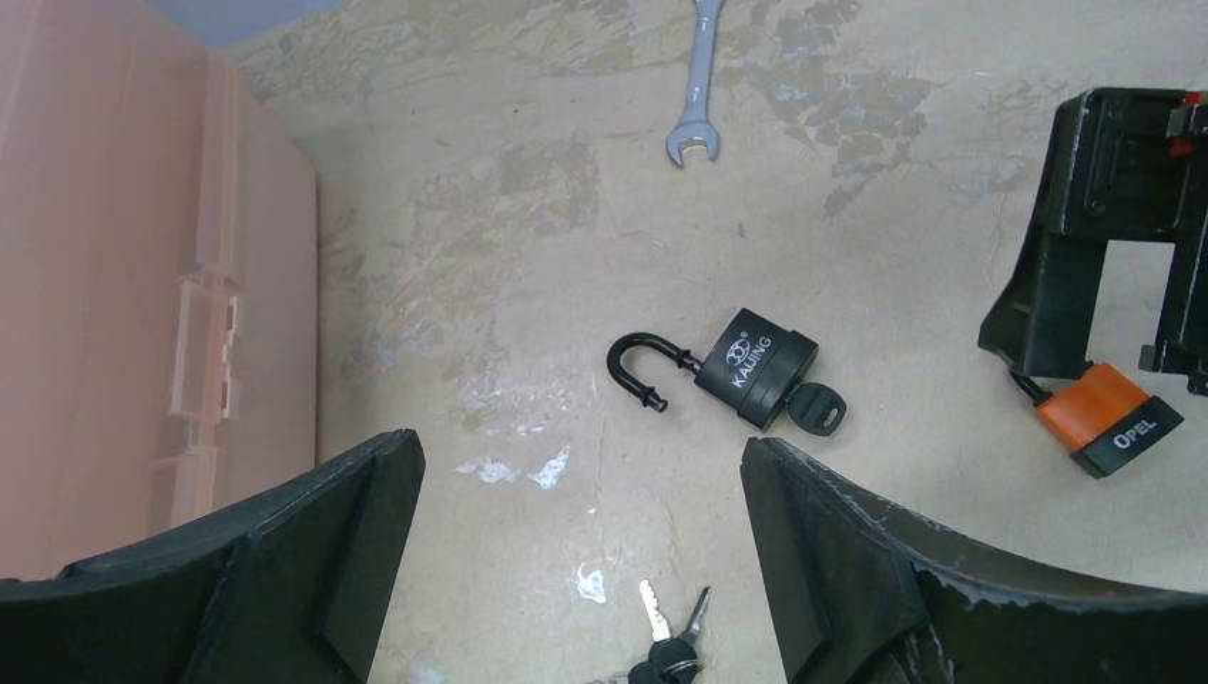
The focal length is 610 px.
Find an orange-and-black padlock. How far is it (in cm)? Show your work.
Position in the image: (1104, 419)
Opposite edges: (1055, 435), (1123, 375)
Size in pixels = √((1123 − 1055)² + (435 − 375)²) = 91 px
Actual size ≈ 4.4 cm
Distance = focal length × actual size / size in pixels = 610 × 4.4 / 91 = 29.5 cm
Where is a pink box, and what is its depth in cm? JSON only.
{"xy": [161, 348], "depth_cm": 29.1}
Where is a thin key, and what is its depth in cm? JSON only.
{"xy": [660, 630], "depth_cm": 32.7}
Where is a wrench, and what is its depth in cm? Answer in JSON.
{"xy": [694, 131], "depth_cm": 41.6}
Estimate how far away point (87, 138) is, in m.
0.282
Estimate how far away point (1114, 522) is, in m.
0.301
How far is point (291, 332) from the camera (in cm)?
38.8
